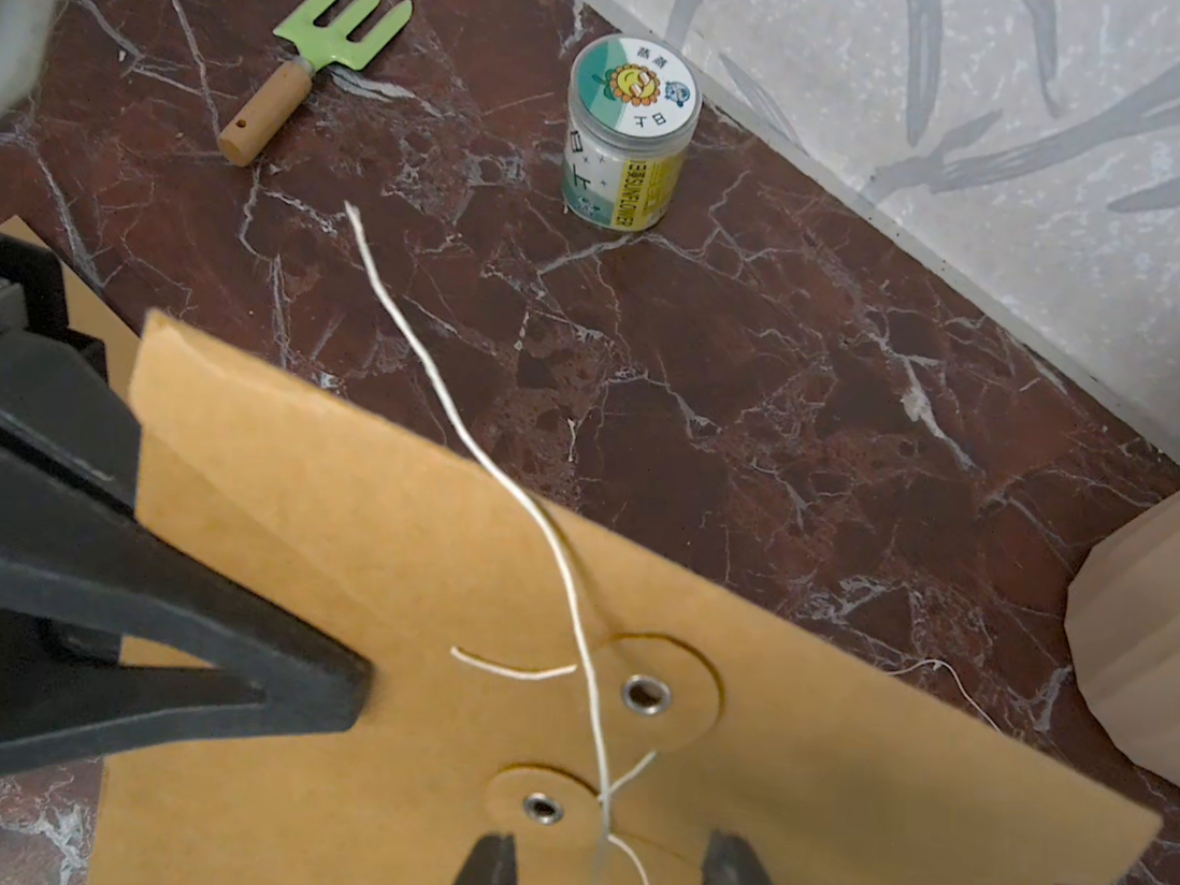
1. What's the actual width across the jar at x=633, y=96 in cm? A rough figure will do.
8 cm
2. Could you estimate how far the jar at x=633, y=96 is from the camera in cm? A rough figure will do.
45 cm
